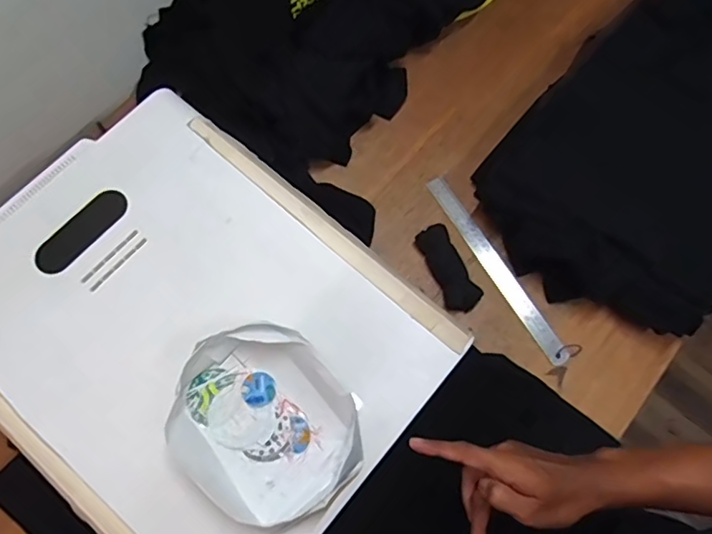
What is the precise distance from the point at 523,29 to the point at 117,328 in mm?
840

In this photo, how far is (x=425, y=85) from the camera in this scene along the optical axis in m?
0.920

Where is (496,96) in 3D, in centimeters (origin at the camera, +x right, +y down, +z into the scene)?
(24.3, -29.5, 94.5)

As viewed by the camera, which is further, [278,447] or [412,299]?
[412,299]

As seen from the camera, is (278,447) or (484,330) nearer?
(278,447)

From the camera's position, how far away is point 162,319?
60.2 cm

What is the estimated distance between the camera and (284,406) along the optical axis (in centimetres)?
56.7

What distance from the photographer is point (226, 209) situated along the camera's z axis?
0.643 m

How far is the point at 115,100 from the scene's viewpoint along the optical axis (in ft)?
2.934

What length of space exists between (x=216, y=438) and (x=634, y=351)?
58.0cm

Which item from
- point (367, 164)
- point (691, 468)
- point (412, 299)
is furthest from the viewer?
point (367, 164)

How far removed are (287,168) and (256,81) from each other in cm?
13.3

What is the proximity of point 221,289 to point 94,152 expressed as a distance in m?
0.241

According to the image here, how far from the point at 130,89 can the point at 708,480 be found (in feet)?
3.079

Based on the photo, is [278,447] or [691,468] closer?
[691,468]

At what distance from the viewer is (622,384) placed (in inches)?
29.95

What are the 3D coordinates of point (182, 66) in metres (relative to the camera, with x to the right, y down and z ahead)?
(-0.279, -0.322, 0.875)

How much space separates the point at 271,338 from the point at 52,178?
354mm

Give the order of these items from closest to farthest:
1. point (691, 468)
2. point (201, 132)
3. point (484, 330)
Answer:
point (691, 468), point (201, 132), point (484, 330)

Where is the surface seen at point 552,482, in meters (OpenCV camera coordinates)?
(0.176, 0.193, 0.487)

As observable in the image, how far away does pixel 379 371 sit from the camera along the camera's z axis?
583 mm

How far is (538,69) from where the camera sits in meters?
0.964

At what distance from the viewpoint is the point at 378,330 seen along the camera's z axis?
597mm
